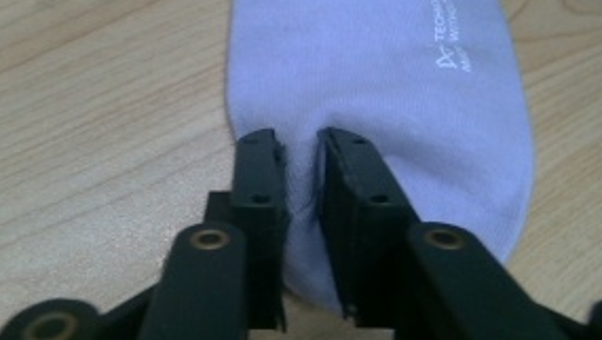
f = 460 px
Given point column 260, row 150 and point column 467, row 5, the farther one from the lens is point column 467, row 5.
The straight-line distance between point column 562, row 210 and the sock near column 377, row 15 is seven centimetres.
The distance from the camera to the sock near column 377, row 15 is twelve centimetres.
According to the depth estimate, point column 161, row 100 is twelve centimetres from the camera.
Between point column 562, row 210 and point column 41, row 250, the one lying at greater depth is point column 562, row 210.
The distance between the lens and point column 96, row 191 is eleven centimetres.
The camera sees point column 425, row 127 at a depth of ten centimetres.
